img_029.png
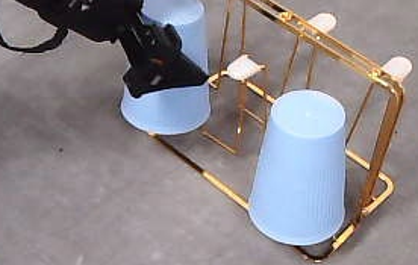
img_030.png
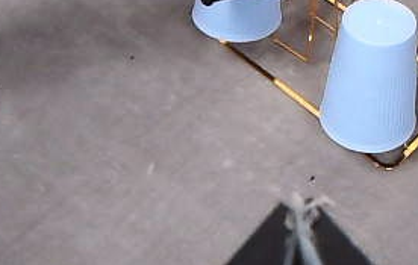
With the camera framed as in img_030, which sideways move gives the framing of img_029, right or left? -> Right
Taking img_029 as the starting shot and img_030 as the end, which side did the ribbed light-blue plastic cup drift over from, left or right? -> Left
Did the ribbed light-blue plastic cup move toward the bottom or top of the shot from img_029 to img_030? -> Top
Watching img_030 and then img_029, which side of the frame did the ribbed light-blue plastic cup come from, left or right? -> Right
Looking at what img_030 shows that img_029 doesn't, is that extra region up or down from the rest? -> Down
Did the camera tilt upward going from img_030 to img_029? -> Yes
